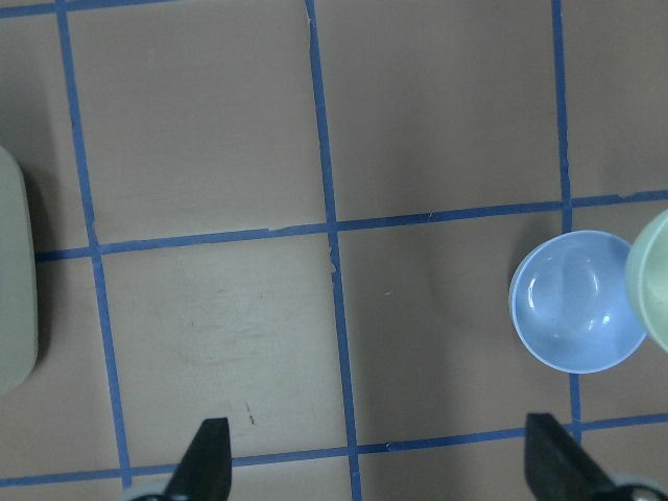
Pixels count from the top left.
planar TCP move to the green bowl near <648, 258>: 25 centimetres right, 2 centimetres up
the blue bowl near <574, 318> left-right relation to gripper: right
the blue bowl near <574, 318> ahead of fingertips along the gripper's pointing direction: 34 centimetres
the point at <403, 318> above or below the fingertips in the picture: above
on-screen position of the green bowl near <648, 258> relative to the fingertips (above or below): above
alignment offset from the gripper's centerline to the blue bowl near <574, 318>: 23 centimetres right, 5 centimetres down
